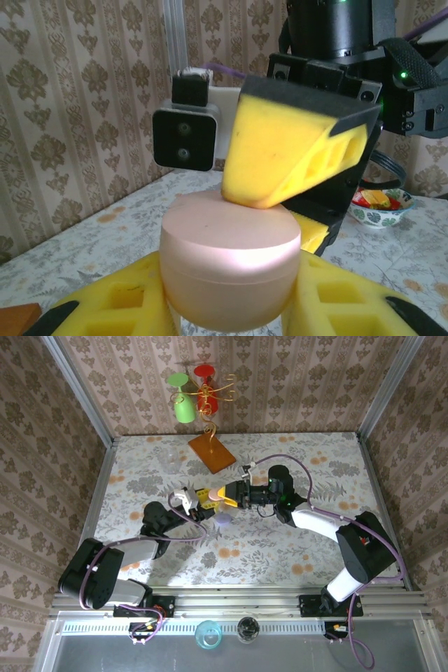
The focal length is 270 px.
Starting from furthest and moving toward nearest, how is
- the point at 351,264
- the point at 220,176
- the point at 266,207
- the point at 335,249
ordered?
1. the point at 220,176
2. the point at 335,249
3. the point at 351,264
4. the point at 266,207

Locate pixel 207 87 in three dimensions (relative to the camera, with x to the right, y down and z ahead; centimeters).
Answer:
(-1.2, -5.1, 17.1)

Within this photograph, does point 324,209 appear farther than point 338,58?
No

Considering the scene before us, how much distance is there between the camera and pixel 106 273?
427 millimetres

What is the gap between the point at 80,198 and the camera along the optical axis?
59.8 cm

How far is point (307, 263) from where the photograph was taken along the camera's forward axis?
76 millimetres

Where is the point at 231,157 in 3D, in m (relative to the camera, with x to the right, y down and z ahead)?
(0.002, -0.003, 0.089)

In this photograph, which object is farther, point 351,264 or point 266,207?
point 351,264

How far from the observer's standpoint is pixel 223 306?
0.203 feet

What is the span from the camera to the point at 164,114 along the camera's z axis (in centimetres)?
16.9

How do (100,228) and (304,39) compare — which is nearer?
(304,39)

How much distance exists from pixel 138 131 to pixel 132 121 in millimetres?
34

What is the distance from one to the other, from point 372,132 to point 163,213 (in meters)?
0.53

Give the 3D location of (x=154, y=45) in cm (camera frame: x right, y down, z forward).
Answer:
(-20.0, -34.3, 75.4)

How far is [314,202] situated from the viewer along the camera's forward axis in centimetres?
15.6

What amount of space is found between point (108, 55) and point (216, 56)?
29.6 centimetres

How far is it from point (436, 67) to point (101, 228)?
1.893 feet

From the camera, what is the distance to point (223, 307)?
0.06 meters

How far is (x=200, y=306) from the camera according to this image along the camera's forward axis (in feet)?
0.21

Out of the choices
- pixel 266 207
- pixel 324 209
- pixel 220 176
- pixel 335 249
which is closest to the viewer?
pixel 266 207

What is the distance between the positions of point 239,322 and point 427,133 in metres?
0.21

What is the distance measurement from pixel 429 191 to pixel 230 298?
2.492 feet

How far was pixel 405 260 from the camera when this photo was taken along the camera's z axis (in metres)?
0.42
